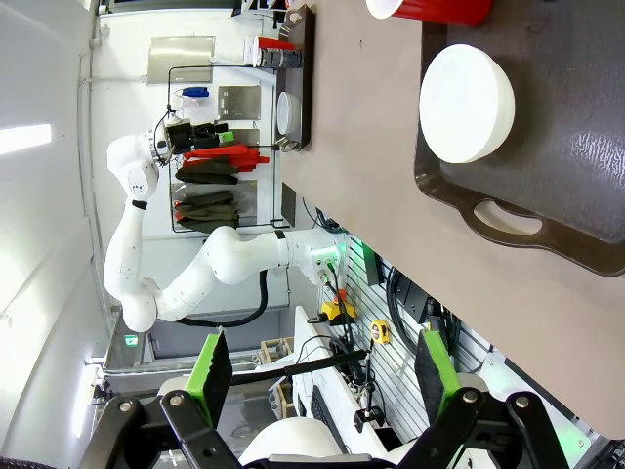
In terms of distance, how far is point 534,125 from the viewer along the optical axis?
0.262 m

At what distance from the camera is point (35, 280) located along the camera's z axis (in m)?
2.413

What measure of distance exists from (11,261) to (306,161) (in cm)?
266.9

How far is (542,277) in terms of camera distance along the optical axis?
0.274 m

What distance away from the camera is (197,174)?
4239 mm

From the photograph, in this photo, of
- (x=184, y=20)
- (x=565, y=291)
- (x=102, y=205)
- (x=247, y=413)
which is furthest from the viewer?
(x=102, y=205)

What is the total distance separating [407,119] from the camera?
1.517ft

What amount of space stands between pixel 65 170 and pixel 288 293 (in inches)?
122.53

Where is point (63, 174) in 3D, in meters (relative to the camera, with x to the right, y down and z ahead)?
(-2.599, -0.699, 2.991)

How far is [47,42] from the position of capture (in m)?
2.282

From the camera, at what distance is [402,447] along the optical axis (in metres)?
0.391

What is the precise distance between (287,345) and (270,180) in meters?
2.219

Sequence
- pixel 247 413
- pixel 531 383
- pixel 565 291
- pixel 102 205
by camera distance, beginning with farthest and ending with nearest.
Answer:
1. pixel 102 205
2. pixel 247 413
3. pixel 531 383
4. pixel 565 291

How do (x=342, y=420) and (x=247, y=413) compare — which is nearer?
(x=342, y=420)

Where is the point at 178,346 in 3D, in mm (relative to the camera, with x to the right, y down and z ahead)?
(-1716, 1328, 4129)

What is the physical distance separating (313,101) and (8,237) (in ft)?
8.926

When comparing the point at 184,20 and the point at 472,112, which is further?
the point at 184,20

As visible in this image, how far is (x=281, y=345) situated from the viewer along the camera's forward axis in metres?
3.547

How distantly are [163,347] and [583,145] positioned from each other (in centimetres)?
462.5

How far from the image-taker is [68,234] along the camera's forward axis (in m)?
3.107

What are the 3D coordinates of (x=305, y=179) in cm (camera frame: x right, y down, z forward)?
(-2.2, -16.7, 94.0)

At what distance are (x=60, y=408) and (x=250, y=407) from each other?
6.268 ft

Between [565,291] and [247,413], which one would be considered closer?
[565,291]
